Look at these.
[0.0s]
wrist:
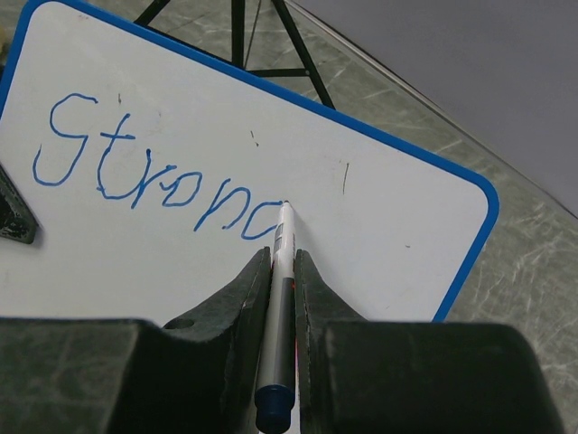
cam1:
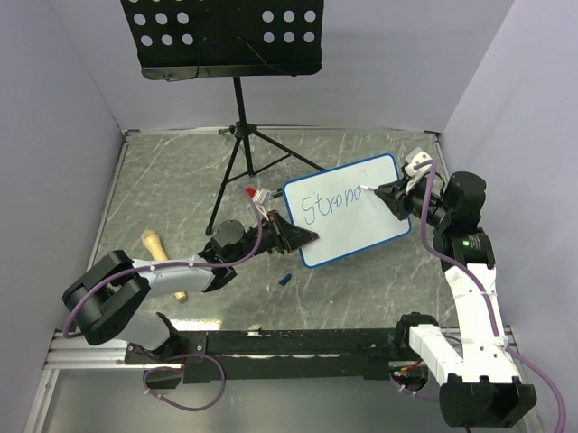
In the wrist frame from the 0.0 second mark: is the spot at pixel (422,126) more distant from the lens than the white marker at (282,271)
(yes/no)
Yes.
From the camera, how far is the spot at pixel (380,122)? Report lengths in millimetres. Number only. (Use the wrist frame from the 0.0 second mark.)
593
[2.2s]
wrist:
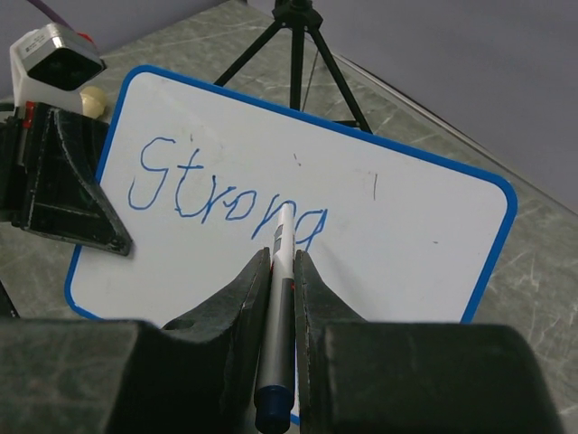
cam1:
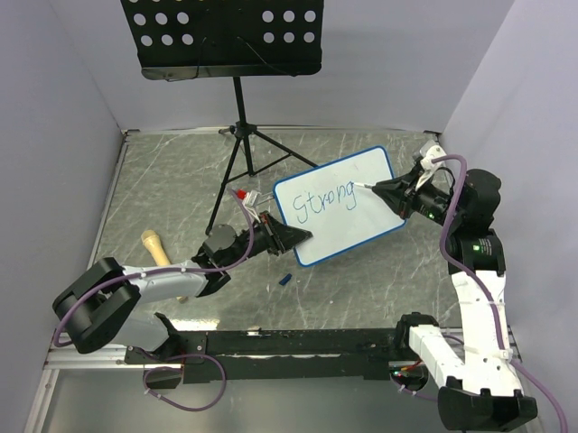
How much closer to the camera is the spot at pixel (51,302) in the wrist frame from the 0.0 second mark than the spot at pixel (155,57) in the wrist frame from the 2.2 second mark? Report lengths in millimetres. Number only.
546
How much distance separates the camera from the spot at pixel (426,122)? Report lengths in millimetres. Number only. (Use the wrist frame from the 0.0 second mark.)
607
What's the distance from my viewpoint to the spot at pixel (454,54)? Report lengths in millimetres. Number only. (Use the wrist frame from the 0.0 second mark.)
563
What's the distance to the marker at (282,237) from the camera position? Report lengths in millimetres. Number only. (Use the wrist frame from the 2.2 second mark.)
164
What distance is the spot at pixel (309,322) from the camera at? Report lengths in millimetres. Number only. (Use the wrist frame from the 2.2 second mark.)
77
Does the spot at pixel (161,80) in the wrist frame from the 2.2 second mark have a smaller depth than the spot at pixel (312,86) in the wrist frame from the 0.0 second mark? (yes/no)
Yes.
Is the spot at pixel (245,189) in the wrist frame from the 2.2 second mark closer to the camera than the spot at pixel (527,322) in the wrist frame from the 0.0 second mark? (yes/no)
Yes.
